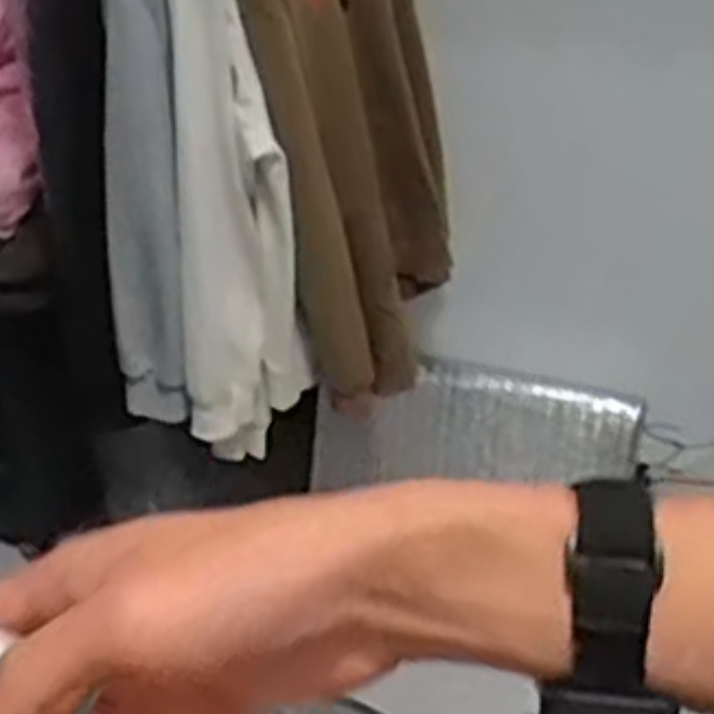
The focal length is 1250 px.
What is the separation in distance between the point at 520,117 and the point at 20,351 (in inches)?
32.04

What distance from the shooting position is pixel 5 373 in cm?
189.5

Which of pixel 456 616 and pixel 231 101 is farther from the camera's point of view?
pixel 231 101

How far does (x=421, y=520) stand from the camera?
36.3 centimetres

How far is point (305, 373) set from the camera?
1676 millimetres

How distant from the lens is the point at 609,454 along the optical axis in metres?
2.02

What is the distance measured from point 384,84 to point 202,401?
1.652 feet

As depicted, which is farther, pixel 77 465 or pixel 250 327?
pixel 77 465

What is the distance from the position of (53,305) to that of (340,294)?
478 millimetres

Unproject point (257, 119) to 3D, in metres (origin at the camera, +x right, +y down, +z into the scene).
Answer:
(-0.115, -0.274, 1.422)

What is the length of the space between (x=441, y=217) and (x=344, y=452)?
1.300ft

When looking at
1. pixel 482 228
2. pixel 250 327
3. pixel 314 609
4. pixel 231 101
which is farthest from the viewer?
pixel 482 228

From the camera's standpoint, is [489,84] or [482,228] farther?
[482,228]

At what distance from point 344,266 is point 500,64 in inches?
13.40

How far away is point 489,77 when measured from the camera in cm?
166.1

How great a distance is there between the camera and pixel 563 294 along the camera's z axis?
1.92 meters

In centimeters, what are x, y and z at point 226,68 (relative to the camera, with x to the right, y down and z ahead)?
(-14.8, -32.6, 139.4)

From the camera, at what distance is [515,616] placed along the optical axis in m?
0.36

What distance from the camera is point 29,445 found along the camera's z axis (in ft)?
6.50

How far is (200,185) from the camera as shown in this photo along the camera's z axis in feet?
4.83

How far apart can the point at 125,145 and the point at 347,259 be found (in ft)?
1.04

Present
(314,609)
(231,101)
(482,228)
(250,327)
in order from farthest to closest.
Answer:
(482,228), (250,327), (231,101), (314,609)

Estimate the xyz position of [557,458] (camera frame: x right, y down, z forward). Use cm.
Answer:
(32.0, 16.2, 202.7)
